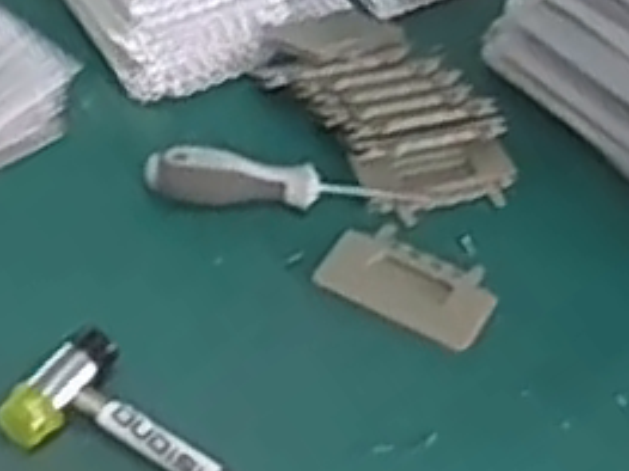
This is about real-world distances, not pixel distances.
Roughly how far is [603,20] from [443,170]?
0.115 m

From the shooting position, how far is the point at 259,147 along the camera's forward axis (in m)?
0.778

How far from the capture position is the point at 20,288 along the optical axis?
0.731 m

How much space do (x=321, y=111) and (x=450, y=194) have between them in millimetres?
83

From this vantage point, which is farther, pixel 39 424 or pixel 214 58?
pixel 214 58

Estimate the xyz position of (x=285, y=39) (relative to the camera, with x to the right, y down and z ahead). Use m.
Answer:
(-0.016, -0.111, 0.835)

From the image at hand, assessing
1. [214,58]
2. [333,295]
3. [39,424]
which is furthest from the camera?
[214,58]

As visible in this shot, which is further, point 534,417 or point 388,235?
point 388,235

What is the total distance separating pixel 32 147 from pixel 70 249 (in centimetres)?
6.4

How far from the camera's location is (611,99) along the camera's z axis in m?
0.757

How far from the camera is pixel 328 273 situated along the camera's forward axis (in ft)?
2.406

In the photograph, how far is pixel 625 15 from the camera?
2.461 ft

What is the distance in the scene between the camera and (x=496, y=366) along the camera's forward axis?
700 millimetres

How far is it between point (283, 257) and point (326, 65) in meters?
0.118

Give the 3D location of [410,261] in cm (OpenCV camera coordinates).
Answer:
(4.9, 1.3, 74.5)

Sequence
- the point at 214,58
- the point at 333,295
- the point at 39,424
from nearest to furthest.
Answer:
the point at 39,424
the point at 333,295
the point at 214,58

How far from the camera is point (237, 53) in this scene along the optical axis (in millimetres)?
814

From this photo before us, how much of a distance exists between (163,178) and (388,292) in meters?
0.131

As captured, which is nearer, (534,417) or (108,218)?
(534,417)

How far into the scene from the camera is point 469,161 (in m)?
0.794

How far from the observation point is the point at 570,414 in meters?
0.686

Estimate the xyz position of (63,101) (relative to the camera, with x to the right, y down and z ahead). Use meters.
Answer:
(-0.135, -0.072, 0.792)

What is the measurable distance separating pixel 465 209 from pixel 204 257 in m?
0.141
